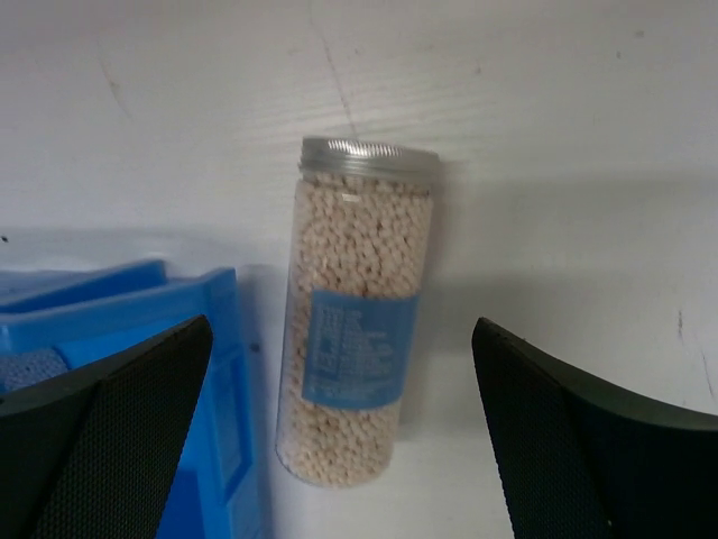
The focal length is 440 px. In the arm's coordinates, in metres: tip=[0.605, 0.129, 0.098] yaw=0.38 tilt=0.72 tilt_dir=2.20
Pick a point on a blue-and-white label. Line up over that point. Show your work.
Blue-and-white label: at (360, 336)
Spot straight below the gripper: (354, 308)
Error right in the picture ≈ 0.002 m
Error up in the picture ≈ -0.012 m
Picture right, in the arm's axes = (cos(yaw), sin(yaw)) = (cos(0.38), sin(0.38)) = (0.929, 0.371)
Picture up, in the arm's axes = (-sin(yaw), cos(yaw)) = (-0.371, 0.929)
Move = error right * picture right + error up * picture up = 0.002 * (0.929, 0.371) + (-0.012) * (-0.371, 0.929) = (0.006, -0.010) m
Target = tip + move = (0.605, 0.129) + (0.006, -0.010) = (0.611, 0.119) m
Distance to move = sqrt(0.006^2 + (-0.010)^2) = 0.012 m
Lined up to begin with (within 0.02 m)? 0.012 < 0.02, so yes
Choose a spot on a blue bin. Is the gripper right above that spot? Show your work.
Blue bin: at (213, 504)
Spot straight below the gripper: (354, 308)
Error right in the picture ≈ -0.073 m
Error up in the picture ≈ -0.107 m
Picture right, in the arm's axes = (cos(yaw), sin(yaw)) = (cos(0.38), sin(0.38)) = (0.929, 0.371)
Picture up, in the arm's axes = (-sin(yaw), cos(yaw)) = (-0.371, 0.929)
Move = error right * picture right + error up * picture up = -0.073 * (0.929, 0.371) + (-0.107) * (-0.371, 0.929) = (-0.028, -0.126) m
Target = tip + move = (0.605, 0.129) + (-0.028, -0.126) = (0.577, 0.003) m
Distance to move = sqrt((-0.028)^2 + (-0.126)^2) = 0.129 m
Lined up (within 0.02 m)? 0.129 >= 0.02, so no
